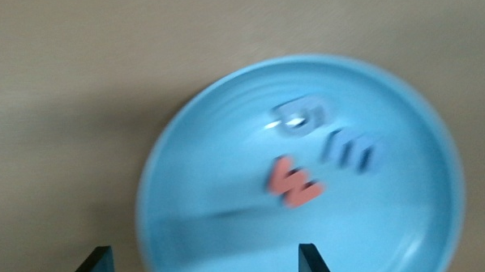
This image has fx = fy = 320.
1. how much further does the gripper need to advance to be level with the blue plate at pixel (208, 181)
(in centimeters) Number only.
4.6
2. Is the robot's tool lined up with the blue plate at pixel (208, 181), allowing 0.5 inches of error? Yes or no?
no
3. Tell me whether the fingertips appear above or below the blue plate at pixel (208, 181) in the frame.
below
